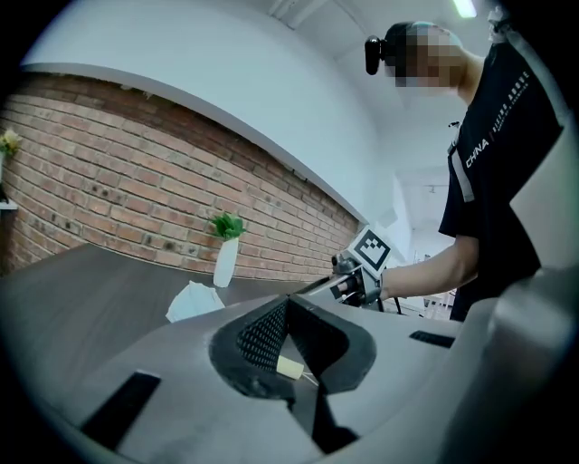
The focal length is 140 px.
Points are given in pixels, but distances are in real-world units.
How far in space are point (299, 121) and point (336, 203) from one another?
72.4 centimetres

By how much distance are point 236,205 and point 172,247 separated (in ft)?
1.148

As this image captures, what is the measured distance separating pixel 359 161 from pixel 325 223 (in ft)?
2.326

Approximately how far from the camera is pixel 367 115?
133.4 centimetres

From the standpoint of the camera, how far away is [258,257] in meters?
0.737

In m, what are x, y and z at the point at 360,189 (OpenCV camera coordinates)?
(0.667, -0.372, 1.167)

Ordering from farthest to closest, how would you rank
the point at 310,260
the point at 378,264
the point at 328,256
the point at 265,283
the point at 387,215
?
the point at 387,215 → the point at 328,256 → the point at 310,260 → the point at 265,283 → the point at 378,264

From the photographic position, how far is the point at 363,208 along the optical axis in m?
1.220

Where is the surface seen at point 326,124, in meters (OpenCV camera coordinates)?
(0.262, -0.744, 0.812)

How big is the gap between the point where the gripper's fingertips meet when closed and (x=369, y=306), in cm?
16.2

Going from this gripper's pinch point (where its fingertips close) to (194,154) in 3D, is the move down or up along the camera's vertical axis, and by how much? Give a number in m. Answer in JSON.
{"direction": "up", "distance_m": 0.388}

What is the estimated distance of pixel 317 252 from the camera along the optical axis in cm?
105.2

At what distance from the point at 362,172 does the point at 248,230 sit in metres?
1.185

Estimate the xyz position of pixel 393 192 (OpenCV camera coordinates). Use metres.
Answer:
(1.130, -0.399, 1.237)

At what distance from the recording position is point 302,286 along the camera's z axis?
0.840 m

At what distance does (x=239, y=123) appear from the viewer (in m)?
0.495

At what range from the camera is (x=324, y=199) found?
105.6 cm

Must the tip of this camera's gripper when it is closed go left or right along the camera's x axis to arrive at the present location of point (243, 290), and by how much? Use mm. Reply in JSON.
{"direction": "left", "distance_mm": 200}

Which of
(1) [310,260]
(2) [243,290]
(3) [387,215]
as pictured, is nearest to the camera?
(2) [243,290]

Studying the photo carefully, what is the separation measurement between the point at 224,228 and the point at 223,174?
281 mm

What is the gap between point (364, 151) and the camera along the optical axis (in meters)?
1.206

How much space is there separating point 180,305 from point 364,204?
1.455m

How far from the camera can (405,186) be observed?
2545 mm

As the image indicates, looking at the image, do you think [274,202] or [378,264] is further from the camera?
[274,202]

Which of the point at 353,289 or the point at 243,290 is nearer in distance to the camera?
the point at 353,289

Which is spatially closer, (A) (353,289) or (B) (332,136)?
(A) (353,289)

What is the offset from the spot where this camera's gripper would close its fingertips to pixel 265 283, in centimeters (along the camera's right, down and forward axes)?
(-13.8, 24.2, 60.7)
